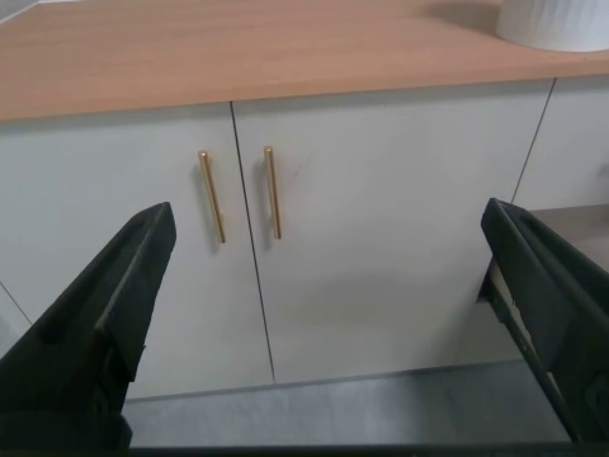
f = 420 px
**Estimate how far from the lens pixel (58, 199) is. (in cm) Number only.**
55

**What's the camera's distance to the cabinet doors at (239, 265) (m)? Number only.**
0.68

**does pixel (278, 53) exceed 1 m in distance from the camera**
Nope

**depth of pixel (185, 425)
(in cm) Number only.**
98

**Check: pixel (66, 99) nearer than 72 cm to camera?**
Yep

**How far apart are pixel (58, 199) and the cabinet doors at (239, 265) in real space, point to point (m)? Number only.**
0.28

